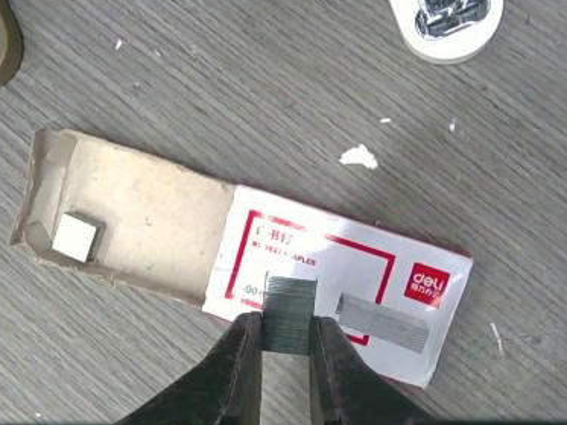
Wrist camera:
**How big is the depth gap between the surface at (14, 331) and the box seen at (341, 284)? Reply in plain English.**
Roughly 3.5 centimetres farther from the camera.

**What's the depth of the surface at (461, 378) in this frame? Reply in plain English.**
Somewhere near 16.8 centimetres.

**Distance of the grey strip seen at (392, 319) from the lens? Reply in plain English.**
Roughly 16.1 centimetres from the viewpoint.

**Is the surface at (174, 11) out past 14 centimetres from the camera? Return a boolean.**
true

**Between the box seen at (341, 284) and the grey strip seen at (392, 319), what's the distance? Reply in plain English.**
Roughly 1.7 centimetres in a straight line.

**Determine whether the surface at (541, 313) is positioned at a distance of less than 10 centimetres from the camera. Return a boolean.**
false

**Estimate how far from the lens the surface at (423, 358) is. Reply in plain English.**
Depth: 15.8 centimetres.

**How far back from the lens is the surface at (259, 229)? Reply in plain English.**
Depth: 16.9 centimetres.

